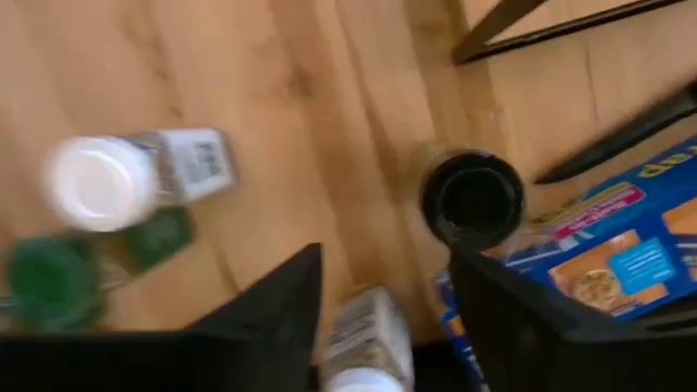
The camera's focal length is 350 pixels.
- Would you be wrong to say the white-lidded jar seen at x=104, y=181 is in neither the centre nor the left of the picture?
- yes
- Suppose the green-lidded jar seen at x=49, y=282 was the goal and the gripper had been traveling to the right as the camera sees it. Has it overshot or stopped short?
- overshot
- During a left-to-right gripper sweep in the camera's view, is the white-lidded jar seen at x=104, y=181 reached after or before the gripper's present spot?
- before
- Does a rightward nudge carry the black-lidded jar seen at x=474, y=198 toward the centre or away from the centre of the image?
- away from the centre
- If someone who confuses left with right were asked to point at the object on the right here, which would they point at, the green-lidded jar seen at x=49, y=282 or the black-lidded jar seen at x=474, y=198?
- the green-lidded jar
